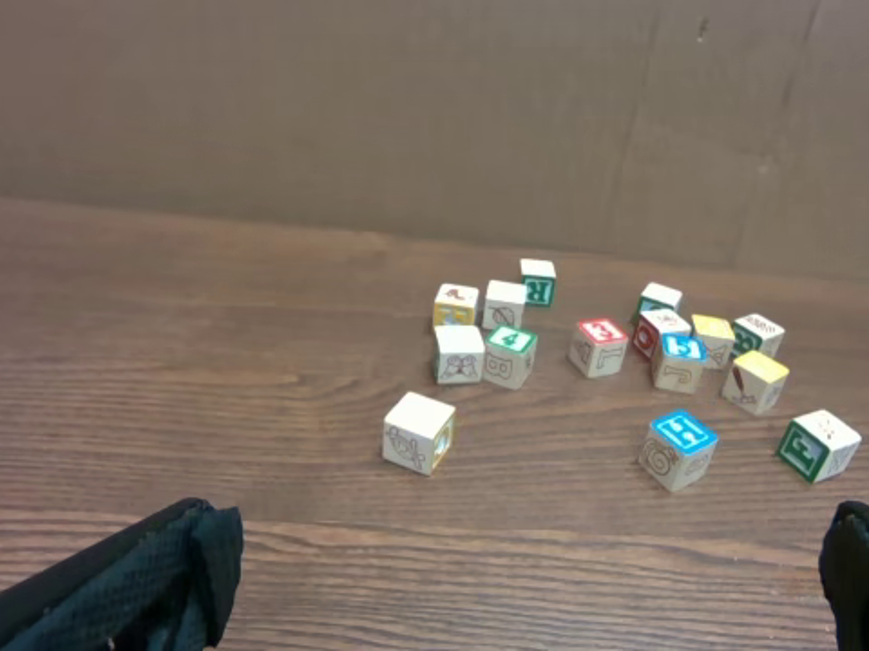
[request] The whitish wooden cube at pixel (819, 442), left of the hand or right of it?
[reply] With the gripper as reference, the whitish wooden cube at pixel (819, 442) sits to the right.
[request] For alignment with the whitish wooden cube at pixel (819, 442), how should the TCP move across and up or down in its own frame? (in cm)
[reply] The in-plane displacement from the gripper axis to the whitish wooden cube at pixel (819, 442) amounts to 18.8 cm to the right and 14.6 cm down.
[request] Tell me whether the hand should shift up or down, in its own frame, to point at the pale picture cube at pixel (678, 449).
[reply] In the gripper's own frame, pointing straight at the pale picture cube at pixel (678, 449) requires the gripper to move down.
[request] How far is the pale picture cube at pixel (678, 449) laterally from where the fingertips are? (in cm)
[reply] The horizontal offset in the image from the tool tip to the pale picture cube at pixel (678, 449) is 9.5 cm to the right.
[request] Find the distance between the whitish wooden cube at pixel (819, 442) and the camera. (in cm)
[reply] From where the picture was taken, the whitish wooden cube at pixel (819, 442) is about 35.4 cm away.
